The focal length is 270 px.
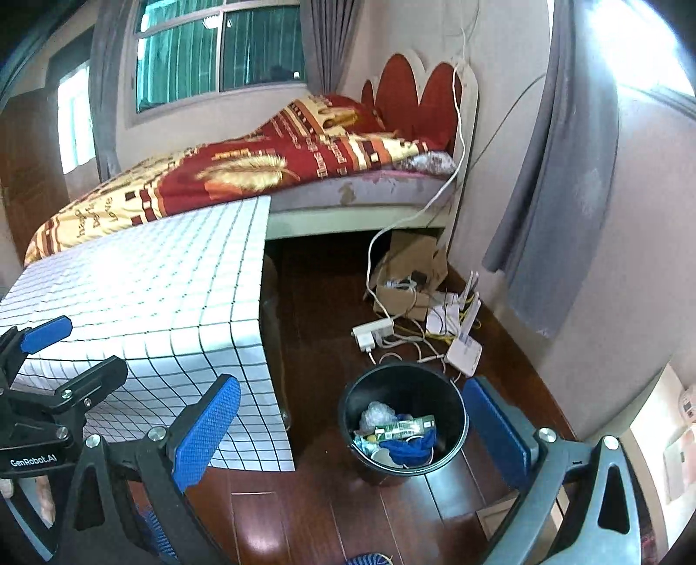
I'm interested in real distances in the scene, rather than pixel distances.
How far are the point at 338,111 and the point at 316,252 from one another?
0.882m

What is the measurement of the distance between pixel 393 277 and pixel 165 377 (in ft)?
3.182

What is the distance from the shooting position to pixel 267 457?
52.9 centimetres

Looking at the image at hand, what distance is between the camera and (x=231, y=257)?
1.465ft

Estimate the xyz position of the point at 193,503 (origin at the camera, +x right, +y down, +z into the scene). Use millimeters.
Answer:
(-393, 507, 427)

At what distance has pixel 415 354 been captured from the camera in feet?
2.759

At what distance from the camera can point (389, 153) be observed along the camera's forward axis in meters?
0.794

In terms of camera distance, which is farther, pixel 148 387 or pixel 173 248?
pixel 173 248

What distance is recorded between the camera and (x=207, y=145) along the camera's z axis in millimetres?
1334

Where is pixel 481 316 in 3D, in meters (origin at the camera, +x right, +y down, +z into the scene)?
(0.499, 0.066, 0.937)

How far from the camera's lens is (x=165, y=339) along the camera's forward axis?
0.296 metres

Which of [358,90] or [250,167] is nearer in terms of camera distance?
[250,167]

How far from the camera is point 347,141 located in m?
0.800

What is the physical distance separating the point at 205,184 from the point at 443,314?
0.928 meters

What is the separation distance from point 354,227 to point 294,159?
0.327 m

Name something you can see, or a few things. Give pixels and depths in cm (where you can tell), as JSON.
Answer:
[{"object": "black trash bin", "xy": [462, 419]}, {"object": "grey curtain", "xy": [556, 208], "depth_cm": 41.0}, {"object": "blue cloth", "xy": [409, 450], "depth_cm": 44.8}, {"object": "green milk carton", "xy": [404, 427], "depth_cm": 50.9}, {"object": "crumpled clear plastic bag", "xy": [376, 412]}, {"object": "cardboard box", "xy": [409, 270], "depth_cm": 112.5}]

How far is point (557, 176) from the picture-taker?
15.20 inches
